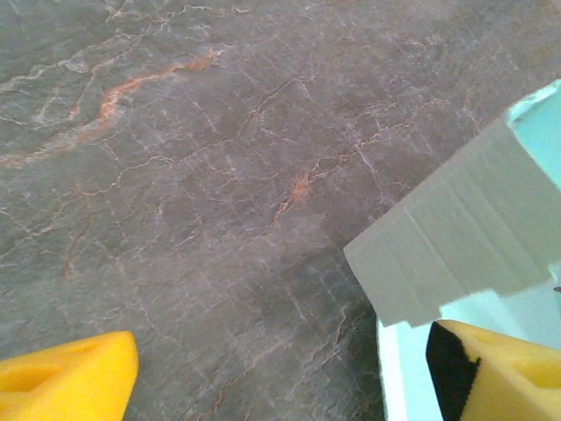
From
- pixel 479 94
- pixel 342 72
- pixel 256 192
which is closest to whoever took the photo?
pixel 256 192

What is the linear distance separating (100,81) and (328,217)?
0.482 ft

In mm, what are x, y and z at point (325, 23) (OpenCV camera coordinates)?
(40, -153, 278)

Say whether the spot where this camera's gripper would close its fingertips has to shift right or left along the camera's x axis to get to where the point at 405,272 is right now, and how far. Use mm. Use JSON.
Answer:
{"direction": "right", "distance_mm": 50}

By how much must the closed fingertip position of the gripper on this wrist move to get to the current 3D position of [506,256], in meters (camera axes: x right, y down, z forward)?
(0.069, -0.021, 0.011)

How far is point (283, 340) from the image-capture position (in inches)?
6.71

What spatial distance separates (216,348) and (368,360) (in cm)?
8.4

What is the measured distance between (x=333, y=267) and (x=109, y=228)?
0.12 meters

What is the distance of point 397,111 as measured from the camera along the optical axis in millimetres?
273

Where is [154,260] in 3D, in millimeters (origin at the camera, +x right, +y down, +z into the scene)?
(-57, 23, 160)

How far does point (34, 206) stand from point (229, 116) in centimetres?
11.1

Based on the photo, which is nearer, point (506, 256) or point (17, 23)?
point (506, 256)

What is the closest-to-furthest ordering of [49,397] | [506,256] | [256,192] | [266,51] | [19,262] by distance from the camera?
[49,397]
[506,256]
[19,262]
[256,192]
[266,51]

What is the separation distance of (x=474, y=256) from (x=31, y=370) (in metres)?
0.12

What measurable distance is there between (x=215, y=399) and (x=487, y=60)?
0.42m

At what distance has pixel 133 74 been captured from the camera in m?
0.19

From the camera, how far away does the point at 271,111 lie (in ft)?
0.72

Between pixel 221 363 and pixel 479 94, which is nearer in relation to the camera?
pixel 221 363

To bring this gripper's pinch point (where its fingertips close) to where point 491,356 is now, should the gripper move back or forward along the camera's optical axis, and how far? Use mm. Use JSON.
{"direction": "back", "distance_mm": 24}

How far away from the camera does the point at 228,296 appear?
168mm

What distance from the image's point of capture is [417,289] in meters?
0.13

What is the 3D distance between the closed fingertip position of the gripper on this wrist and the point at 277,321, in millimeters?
82

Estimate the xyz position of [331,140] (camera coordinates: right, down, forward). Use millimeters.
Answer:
(37, -48, 233)

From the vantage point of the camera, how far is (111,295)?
148 millimetres

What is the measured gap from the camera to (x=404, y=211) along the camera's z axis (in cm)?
12.9

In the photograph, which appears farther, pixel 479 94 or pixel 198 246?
pixel 479 94

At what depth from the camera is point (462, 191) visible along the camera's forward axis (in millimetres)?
109
